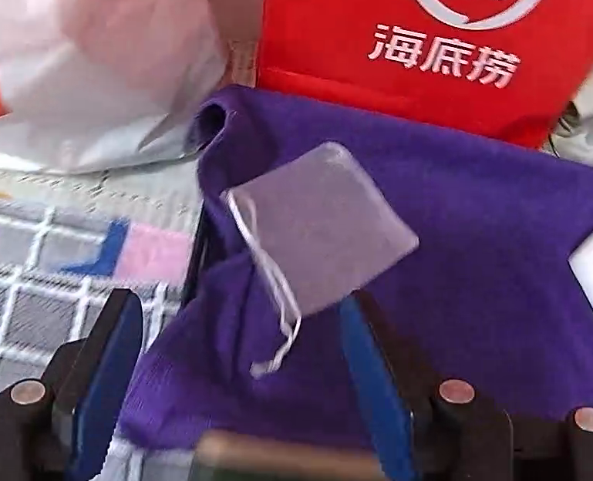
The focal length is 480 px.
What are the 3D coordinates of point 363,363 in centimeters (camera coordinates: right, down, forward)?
(1.5, 2.7, 10.3)

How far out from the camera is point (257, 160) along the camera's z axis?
0.929 ft

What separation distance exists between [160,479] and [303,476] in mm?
80

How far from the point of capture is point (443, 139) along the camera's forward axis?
30.8 cm

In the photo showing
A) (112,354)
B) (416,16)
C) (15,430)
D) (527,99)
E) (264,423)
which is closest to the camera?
(15,430)

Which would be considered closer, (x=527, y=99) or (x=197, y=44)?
(x=197, y=44)

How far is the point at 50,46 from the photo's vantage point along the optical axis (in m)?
0.161

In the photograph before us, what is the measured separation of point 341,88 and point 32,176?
0.207 metres

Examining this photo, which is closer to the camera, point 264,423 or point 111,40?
point 111,40

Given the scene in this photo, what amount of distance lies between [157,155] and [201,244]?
0.075 metres

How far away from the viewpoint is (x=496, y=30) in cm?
24.3

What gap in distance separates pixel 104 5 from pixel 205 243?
0.416ft

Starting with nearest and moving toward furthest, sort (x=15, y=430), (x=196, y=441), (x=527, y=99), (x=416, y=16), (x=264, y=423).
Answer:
1. (x=15, y=430)
2. (x=196, y=441)
3. (x=264, y=423)
4. (x=416, y=16)
5. (x=527, y=99)

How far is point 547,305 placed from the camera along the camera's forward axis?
0.940 ft

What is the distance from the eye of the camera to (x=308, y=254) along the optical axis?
0.886 ft

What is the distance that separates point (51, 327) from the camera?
227 millimetres

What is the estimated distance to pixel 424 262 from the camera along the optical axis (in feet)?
0.942

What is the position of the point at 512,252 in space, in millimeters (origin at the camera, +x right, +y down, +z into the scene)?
(149, 12, 304)

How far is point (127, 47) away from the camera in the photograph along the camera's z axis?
19.9cm

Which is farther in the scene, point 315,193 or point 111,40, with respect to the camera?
point 315,193

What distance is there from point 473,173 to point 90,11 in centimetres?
26.7

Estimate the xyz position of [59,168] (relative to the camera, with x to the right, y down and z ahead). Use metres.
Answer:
(-0.137, -0.040, 0.249)

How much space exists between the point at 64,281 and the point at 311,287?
137mm
